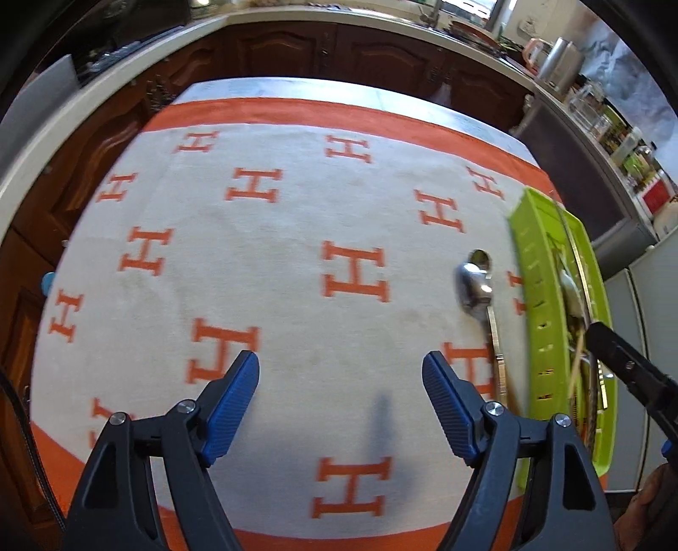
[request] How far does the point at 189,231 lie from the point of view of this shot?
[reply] Somewhere near 7.3 inches.
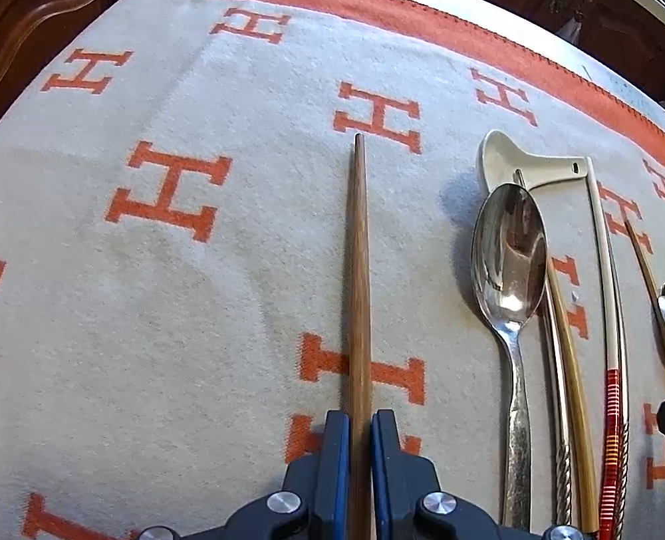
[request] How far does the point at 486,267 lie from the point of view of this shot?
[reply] Somewhere near 6.1 inches.
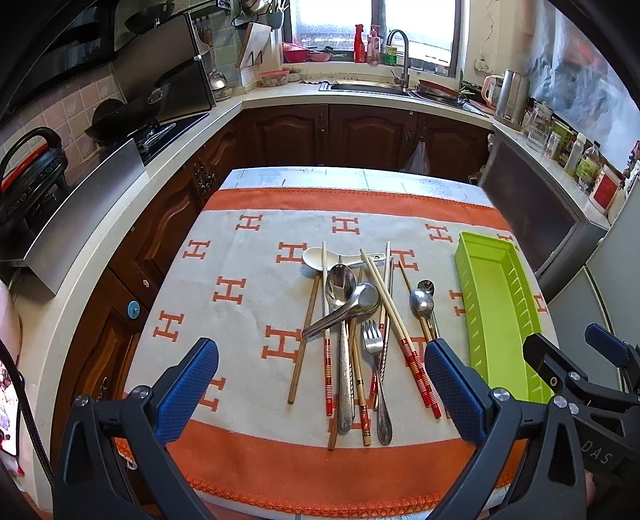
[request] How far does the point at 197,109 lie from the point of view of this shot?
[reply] Somewhere near 28.8 inches.
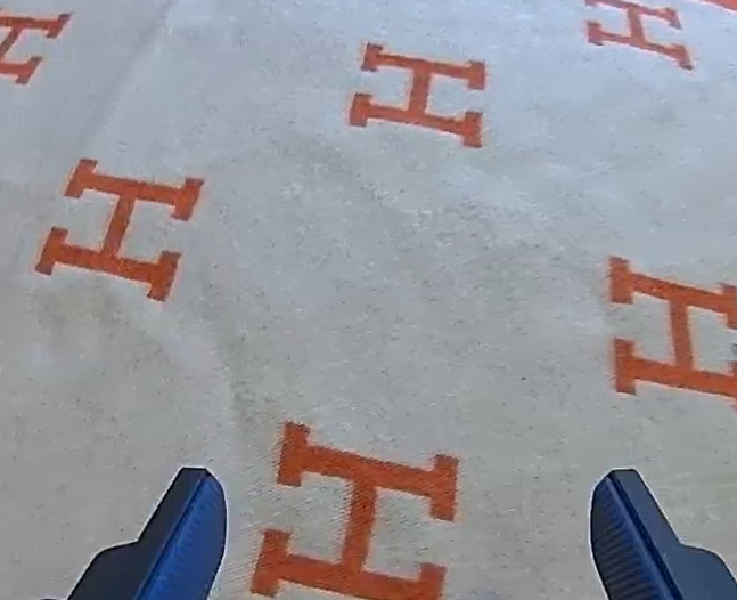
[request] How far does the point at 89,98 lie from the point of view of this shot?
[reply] Somewhere near 9.3 inches.
